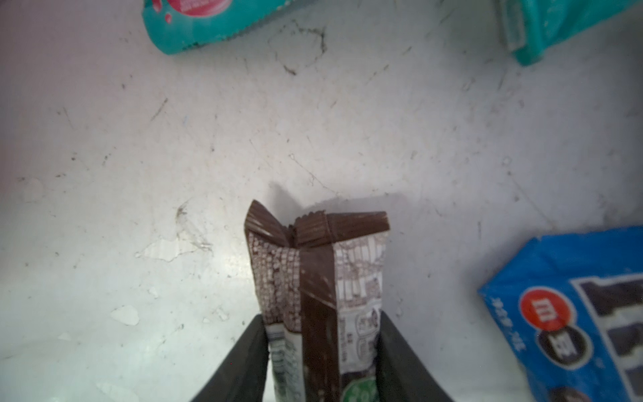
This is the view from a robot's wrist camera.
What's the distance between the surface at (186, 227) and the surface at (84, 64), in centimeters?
around 9.4 centimeters

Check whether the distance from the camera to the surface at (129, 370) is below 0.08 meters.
no

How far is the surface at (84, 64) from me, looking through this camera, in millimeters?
around 114 millimeters

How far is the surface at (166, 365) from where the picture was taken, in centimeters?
around 12.0 centimeters

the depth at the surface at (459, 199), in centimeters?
around 9.1 centimeters

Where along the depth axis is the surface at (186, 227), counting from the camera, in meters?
around 0.112 meters

